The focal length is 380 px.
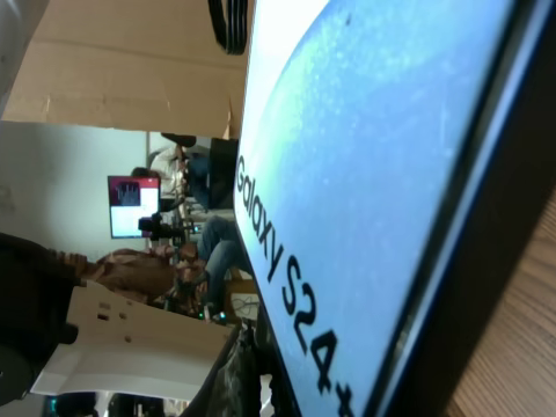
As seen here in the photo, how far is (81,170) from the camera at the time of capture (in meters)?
3.439

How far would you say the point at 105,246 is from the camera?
359.9 centimetres

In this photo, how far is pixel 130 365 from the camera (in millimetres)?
265

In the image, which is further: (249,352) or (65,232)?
(65,232)

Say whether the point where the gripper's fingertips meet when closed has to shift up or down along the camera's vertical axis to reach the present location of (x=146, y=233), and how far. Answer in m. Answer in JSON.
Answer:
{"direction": "down", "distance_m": 0.148}

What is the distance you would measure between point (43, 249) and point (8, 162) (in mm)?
3770

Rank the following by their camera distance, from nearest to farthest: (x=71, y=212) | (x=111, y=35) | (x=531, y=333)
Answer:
(x=531, y=333)
(x=111, y=35)
(x=71, y=212)

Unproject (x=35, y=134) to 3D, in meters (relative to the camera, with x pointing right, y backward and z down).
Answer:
(-2.140, -3.285, -0.649)

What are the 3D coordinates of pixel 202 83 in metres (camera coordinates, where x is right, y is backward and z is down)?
(-0.153, -0.756, -0.251)

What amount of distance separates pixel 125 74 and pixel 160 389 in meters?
0.609

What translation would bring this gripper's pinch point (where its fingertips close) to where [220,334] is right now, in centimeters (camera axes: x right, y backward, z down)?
(-4.9, -22.5, 7.3)

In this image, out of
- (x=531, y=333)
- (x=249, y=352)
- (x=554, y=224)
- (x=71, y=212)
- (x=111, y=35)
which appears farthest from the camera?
(x=71, y=212)

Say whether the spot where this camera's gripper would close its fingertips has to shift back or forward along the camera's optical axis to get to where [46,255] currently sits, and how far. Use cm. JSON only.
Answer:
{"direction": "forward", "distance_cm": 16.7}

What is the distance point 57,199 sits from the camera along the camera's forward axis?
3440 millimetres

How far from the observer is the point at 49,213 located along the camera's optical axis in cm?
345.0

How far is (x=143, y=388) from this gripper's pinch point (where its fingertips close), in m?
0.230

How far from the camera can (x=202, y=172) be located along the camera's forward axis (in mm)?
3575

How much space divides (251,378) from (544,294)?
0.294 metres

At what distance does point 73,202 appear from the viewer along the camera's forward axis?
11.405ft

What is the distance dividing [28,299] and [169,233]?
2.600m

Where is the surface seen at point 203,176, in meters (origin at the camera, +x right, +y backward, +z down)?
(-0.710, -3.577, -0.303)

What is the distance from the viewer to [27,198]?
3.378 m

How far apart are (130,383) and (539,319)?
307 mm

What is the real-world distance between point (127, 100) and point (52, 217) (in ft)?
10.783

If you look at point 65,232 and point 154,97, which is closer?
point 154,97

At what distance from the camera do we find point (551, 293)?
0.271 metres

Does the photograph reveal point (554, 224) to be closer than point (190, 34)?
Yes
